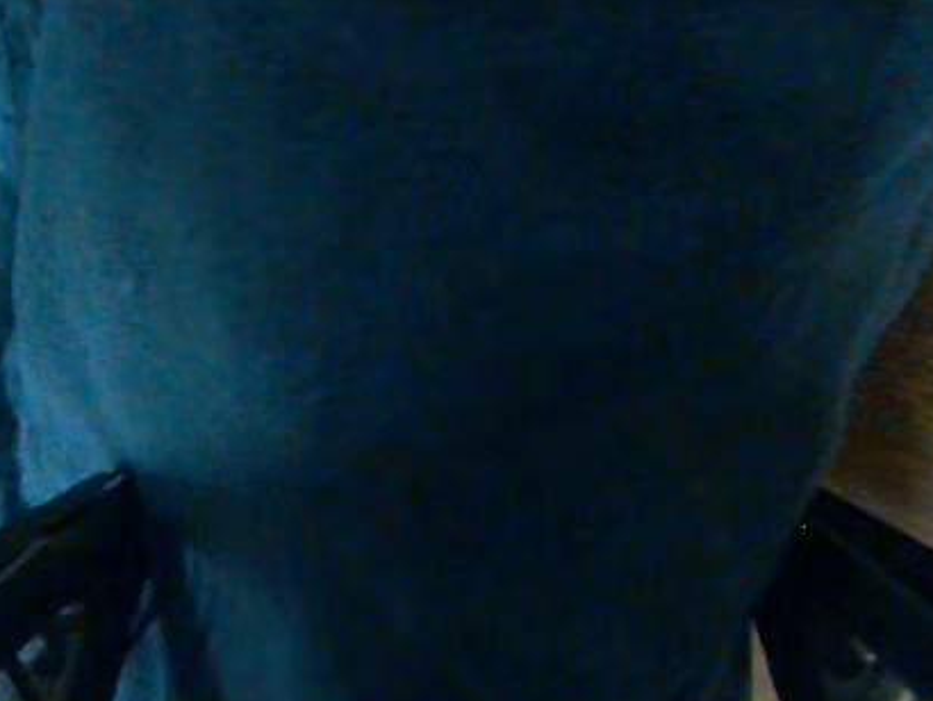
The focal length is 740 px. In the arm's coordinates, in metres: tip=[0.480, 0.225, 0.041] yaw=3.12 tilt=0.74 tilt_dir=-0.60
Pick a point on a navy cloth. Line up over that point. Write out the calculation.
Navy cloth: at (460, 242)
Where the gripper would land: (439, 600)
Offset right in the picture: about 0.010 m
Offset up in the picture: about 0.044 m
Picture right, in the arm's axes = (cos(yaw), sin(yaw)) = (cos(3.12), sin(3.12)) = (-1.000, 0.022)
Picture up, in the arm's axes = (-sin(yaw), cos(yaw)) = (-0.022, -1.000)
Move = offset right * picture right + offset up * picture up = 0.010 * (-1.000, 0.022) + 0.044 * (-0.022, -1.000) = (-0.011, -0.044) m
Target = tip + move = (0.480, 0.225) + (-0.011, -0.044) = (0.469, 0.181) m
Length of the move = sqrt((-0.011)^2 + (-0.044)^2) = 0.045 m
Lined up before the move (within 0.02 m)? 0.045 >= 0.02, so no
